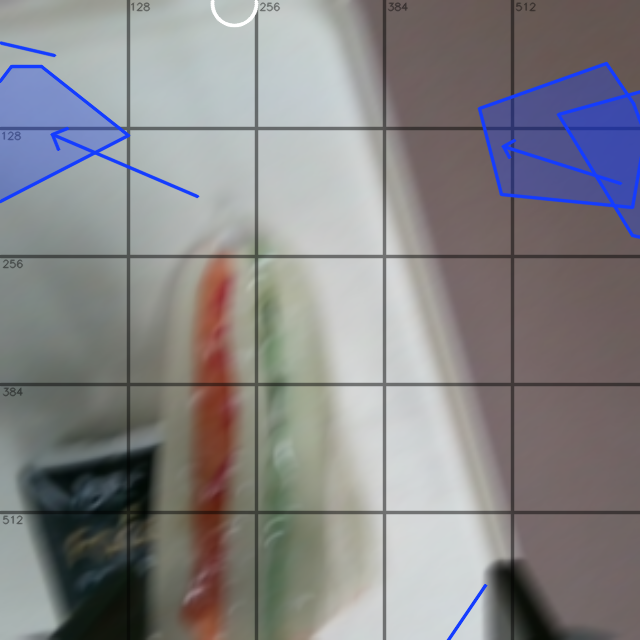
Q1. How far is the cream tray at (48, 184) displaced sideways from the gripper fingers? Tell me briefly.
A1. 109mm to the left, roughly.

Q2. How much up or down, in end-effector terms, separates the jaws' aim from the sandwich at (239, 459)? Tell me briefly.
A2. Approximately 19mm up.

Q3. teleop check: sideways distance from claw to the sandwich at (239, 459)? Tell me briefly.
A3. 29mm to the left, approximately.

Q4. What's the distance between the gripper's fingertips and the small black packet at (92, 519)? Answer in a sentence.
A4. The gap is 100mm.

